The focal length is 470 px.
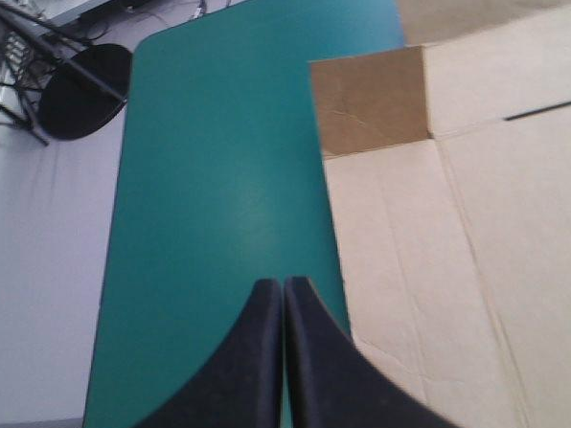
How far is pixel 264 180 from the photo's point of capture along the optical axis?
481 millimetres

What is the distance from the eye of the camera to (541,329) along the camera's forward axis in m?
0.342

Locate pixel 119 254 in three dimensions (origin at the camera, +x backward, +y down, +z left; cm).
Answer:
(-50.6, 4.3, 17.7)

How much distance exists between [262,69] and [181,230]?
21.3 centimetres

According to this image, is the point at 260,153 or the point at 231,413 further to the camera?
the point at 260,153

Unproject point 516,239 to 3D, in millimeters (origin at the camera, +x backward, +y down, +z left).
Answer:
(-372, 20, -178)

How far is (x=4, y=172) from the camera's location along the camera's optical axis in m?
2.459

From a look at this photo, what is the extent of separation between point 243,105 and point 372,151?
0.169m

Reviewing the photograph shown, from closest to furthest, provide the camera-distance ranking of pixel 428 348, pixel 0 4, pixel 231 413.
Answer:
pixel 231 413 → pixel 428 348 → pixel 0 4

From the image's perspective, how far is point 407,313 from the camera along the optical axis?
1.237ft

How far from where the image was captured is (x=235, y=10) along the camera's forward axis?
61.7cm

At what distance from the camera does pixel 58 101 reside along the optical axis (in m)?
2.509

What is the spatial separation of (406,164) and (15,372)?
1.948 m

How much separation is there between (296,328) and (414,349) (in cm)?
29.8

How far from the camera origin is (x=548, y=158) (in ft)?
1.280

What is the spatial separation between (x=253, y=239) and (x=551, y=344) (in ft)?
0.825

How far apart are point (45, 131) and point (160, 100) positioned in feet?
7.139

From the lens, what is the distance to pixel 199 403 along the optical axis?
2.72 inches

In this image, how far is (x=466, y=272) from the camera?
1.231ft

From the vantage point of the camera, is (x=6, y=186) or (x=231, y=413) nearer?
(x=231, y=413)

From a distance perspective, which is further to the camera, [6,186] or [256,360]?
[6,186]

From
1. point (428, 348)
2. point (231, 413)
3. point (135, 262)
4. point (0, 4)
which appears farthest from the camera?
point (0, 4)

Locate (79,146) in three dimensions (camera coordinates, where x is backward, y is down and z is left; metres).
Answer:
(-2.340, -0.335, 1.022)
